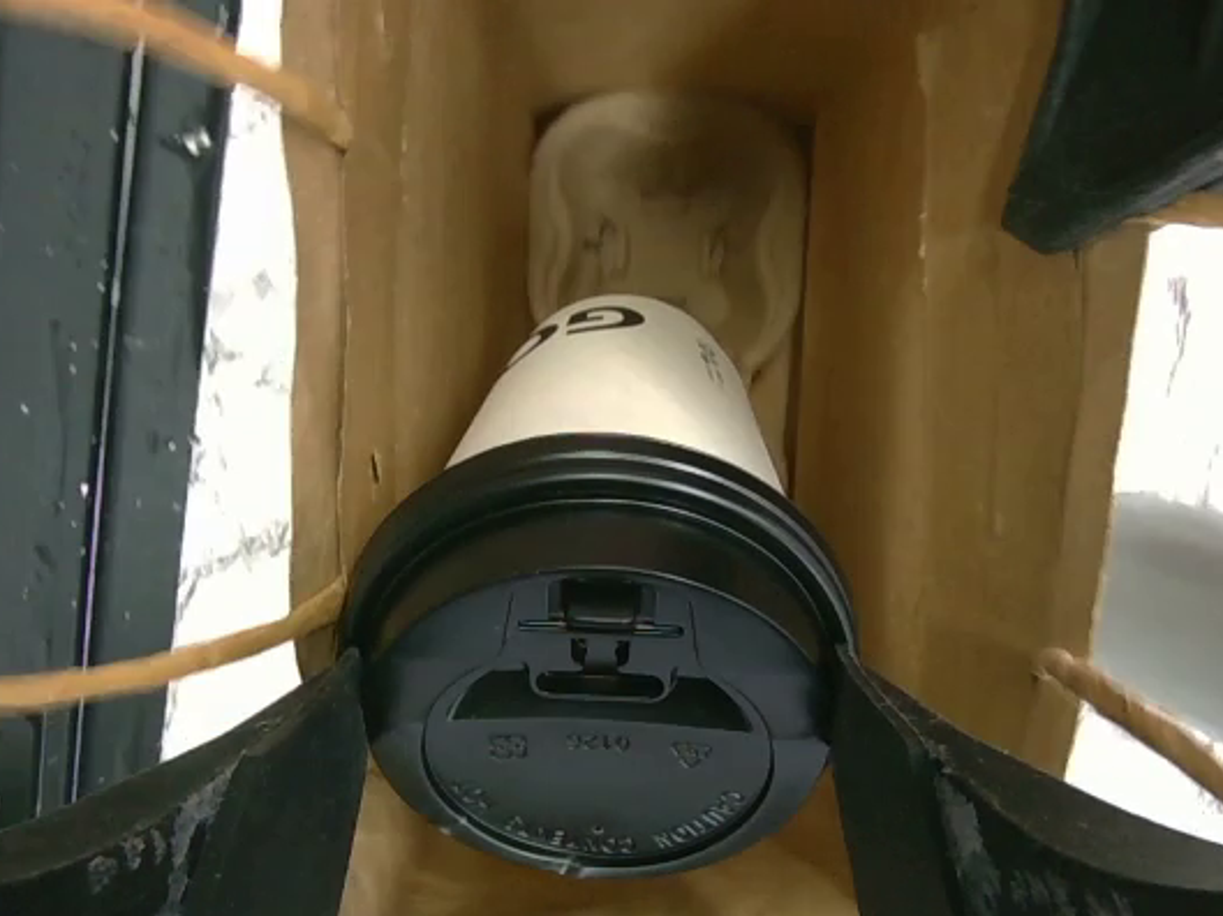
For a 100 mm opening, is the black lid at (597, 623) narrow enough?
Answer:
Yes
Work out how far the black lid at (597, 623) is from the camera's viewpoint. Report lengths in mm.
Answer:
130
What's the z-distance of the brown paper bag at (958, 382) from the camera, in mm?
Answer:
177
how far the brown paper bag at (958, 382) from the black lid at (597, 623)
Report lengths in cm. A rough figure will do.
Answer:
9
